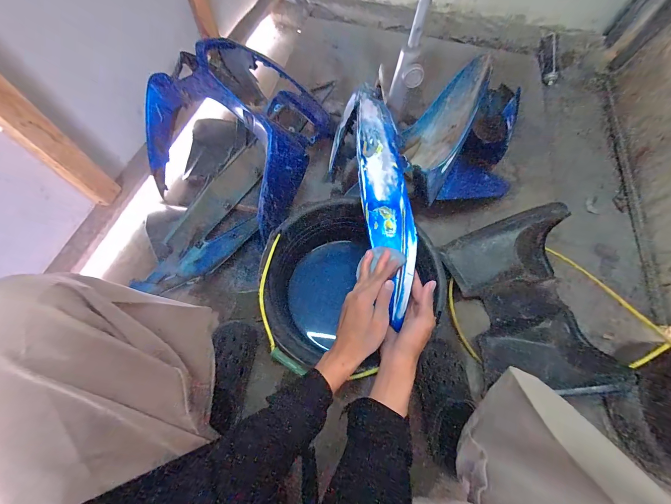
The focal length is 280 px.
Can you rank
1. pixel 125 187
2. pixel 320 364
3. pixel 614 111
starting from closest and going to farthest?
pixel 320 364
pixel 125 187
pixel 614 111

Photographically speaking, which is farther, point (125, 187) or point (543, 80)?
point (543, 80)

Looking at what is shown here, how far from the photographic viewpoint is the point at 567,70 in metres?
1.13

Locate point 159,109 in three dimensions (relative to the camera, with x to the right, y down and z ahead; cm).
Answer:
(-45.3, -36.8, 73.2)

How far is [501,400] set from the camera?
17.46 inches

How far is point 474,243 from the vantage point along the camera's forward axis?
2.408 feet

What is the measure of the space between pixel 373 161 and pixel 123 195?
0.65 metres

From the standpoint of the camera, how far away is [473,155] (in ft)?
2.38

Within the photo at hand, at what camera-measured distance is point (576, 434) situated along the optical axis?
1.083 ft

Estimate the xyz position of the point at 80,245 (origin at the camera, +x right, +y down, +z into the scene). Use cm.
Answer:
(-61.4, -1.6, 68.4)

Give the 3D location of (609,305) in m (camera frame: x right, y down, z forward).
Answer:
(0.711, 0.138, 0.736)

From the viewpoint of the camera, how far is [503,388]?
0.45m

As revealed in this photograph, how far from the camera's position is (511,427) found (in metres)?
0.41

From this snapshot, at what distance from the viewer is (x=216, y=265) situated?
0.76 m

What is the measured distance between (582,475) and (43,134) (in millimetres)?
998

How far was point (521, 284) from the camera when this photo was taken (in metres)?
0.72

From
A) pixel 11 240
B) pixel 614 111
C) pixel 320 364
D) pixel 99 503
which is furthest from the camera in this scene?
pixel 614 111

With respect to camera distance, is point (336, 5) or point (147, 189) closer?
point (147, 189)

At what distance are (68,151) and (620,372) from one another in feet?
4.29

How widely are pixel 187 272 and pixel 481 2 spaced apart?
1.59 m

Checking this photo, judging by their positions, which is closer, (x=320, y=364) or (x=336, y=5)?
(x=320, y=364)

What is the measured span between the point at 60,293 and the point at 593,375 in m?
0.94

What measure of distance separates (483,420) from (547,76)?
1.35 meters
